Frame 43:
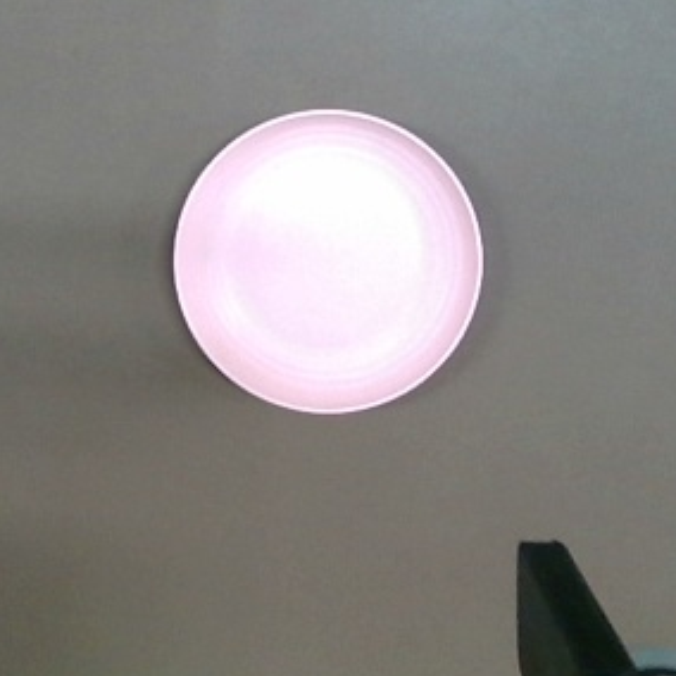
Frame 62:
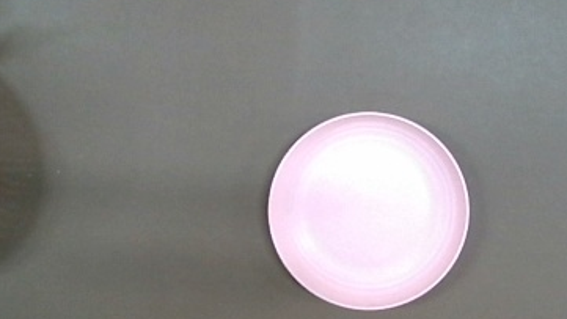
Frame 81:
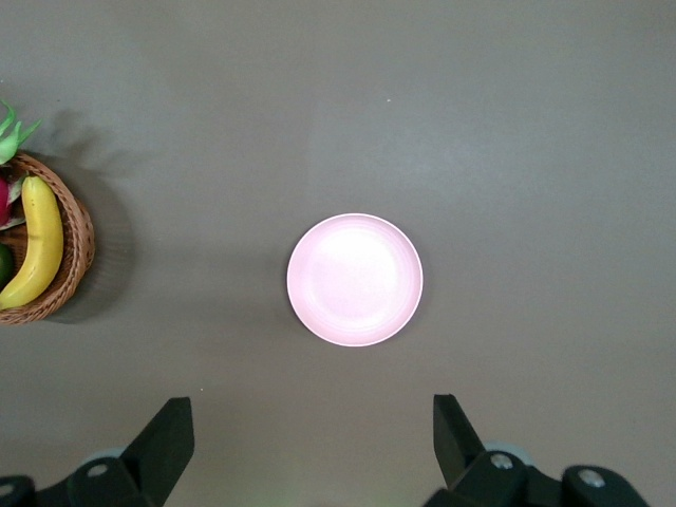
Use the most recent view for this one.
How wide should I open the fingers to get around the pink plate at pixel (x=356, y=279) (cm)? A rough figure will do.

20

